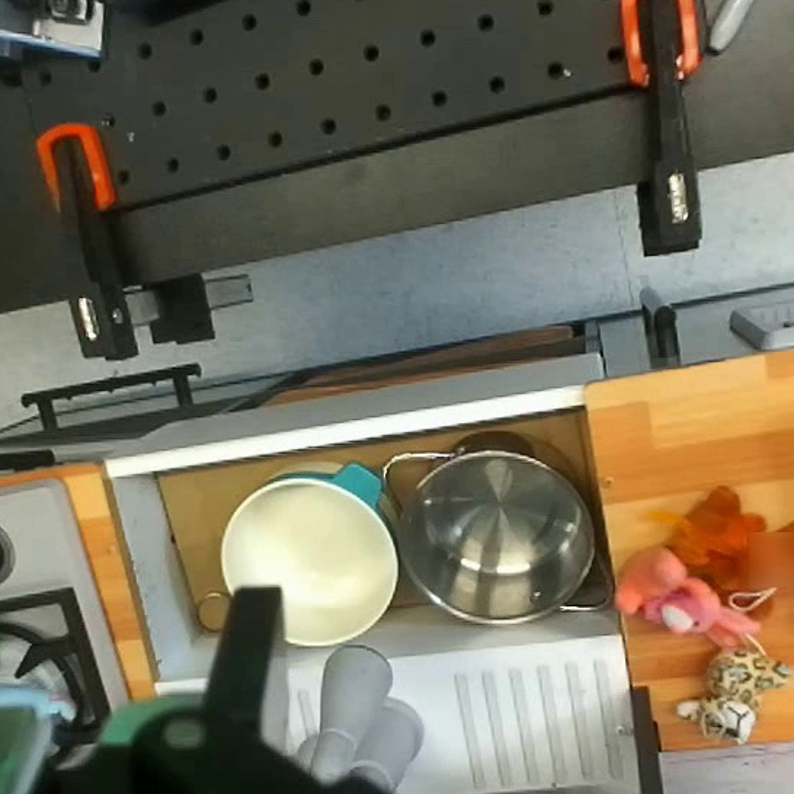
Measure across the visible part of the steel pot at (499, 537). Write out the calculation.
Real span ≈ 12.2 cm
Opposite edges: (483, 451), (510, 622)
Apparent span = sqrt((510 - 483)^2 + (622 - 451)^2) = 173 px
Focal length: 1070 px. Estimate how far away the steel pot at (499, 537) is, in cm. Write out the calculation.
Depth = focal length * real span / apparent span = 1070 * 12.2 / 173 = 75.5 cm
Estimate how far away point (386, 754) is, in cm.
67.0
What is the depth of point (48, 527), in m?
0.726
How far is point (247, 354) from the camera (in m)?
1.290
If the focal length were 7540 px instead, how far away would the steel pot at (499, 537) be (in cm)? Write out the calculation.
Depth = focal length * real span / apparent span = 7540 * 12.2 / 173 = 531.7 cm
